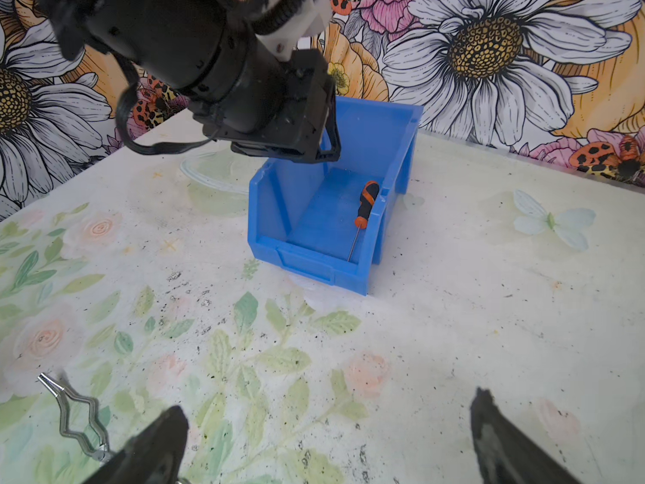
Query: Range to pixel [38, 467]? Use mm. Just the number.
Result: 276
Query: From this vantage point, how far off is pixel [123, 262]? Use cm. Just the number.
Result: 42.8
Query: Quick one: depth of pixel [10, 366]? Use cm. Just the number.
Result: 34.5
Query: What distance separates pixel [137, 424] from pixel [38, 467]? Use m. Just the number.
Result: 0.093
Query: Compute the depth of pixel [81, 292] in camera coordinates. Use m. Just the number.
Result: 0.402
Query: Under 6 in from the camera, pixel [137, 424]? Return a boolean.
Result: False
